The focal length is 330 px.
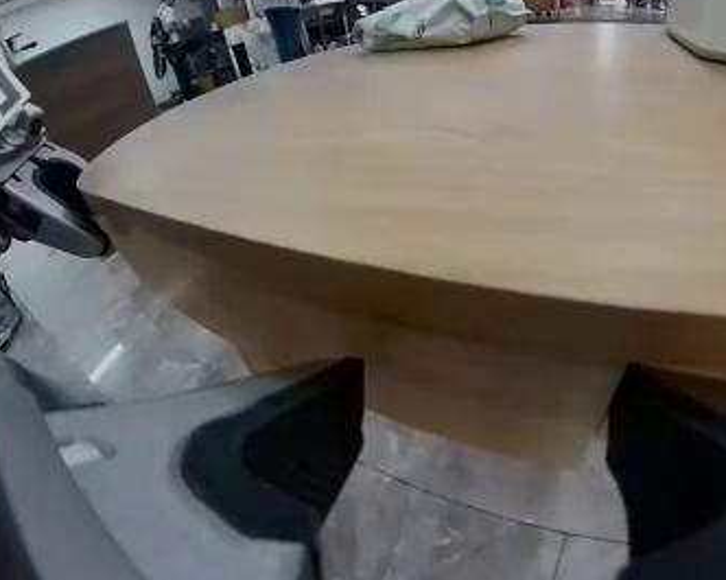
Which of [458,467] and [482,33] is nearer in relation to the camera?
[482,33]

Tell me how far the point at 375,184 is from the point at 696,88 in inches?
5.94

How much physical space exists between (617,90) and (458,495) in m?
0.485

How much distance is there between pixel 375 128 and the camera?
0.404 feet

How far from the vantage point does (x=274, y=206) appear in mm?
95

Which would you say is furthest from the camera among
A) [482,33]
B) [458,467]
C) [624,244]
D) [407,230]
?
[458,467]

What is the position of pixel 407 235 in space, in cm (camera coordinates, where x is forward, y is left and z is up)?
(6.8, -0.9, 1.1)

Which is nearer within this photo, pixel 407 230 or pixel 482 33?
pixel 407 230

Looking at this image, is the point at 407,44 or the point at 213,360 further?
the point at 213,360

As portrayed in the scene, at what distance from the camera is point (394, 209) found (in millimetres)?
76

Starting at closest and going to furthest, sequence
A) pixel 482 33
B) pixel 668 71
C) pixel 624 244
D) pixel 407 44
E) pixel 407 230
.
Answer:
1. pixel 624 244
2. pixel 407 230
3. pixel 668 71
4. pixel 482 33
5. pixel 407 44

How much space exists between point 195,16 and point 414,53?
18.414 feet

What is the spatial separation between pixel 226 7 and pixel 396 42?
5.779 metres

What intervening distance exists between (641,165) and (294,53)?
13.018 ft

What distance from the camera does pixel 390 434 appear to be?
20.16 inches

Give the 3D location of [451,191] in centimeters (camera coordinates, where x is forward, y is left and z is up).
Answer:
(7.5, -2.1, 2.3)

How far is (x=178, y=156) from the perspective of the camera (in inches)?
7.01

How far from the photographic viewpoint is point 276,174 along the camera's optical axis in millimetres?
113

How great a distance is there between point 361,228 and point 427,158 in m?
0.035

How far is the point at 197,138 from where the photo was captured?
7.81 inches

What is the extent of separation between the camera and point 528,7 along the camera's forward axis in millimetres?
1702

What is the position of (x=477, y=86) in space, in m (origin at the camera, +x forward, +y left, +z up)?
(0.136, -0.052, 0.100)

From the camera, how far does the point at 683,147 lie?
5.6 centimetres
